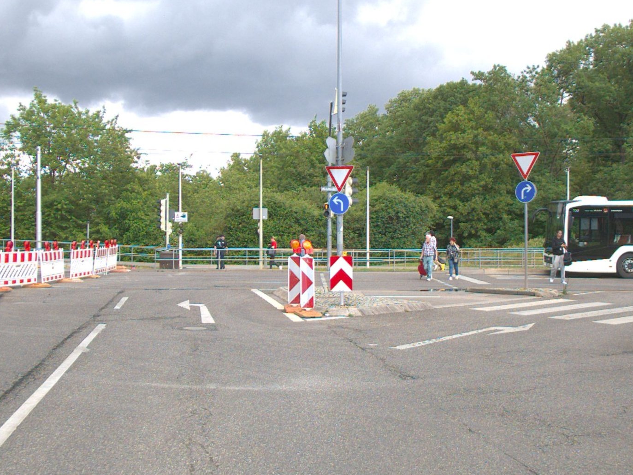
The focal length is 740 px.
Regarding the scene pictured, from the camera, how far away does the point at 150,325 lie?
44.5 feet

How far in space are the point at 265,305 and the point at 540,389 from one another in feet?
33.4

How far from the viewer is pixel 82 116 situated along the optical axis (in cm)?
5282

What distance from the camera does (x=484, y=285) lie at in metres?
25.0

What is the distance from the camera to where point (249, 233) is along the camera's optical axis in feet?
160

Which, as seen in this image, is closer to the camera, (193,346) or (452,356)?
(452,356)

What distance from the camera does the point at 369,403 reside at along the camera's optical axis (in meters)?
7.29

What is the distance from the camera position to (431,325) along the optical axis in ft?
47.0

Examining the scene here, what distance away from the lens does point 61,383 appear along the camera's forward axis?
7949 mm

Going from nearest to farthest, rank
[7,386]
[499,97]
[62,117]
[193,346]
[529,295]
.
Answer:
1. [7,386]
2. [193,346]
3. [529,295]
4. [62,117]
5. [499,97]

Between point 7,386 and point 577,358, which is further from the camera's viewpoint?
point 577,358

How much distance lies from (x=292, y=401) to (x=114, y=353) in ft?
12.2

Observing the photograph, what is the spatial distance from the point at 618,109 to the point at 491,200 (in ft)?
51.5

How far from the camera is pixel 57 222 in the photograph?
160 ft

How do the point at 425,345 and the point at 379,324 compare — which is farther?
the point at 379,324

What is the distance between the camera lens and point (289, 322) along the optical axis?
1457cm

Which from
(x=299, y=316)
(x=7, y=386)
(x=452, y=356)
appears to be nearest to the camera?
(x=7, y=386)

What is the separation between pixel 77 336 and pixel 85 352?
179cm

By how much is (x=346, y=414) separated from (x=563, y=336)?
23.7 feet

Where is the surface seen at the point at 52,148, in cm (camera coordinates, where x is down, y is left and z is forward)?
(-571, 1769, 4932)

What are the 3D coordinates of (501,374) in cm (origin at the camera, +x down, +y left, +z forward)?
(159, -224, 913)

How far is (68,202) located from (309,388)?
145 ft

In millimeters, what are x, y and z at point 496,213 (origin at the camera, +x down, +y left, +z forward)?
(-2167, -16976, 70902)
